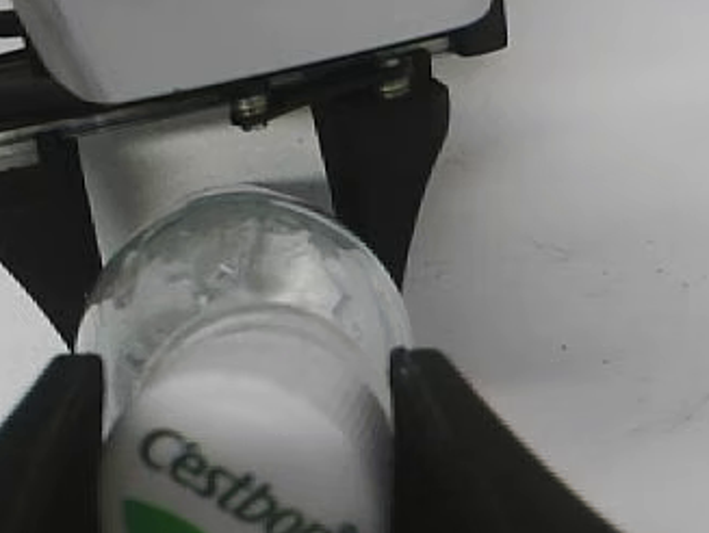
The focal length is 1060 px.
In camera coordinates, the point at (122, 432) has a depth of 10.4 centimeters.
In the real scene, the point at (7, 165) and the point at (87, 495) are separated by 13.3 centimeters, point to point.
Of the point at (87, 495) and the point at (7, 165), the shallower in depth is the point at (87, 495).
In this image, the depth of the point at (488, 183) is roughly 28.8 centimeters.
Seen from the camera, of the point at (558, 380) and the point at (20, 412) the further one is the point at (558, 380).
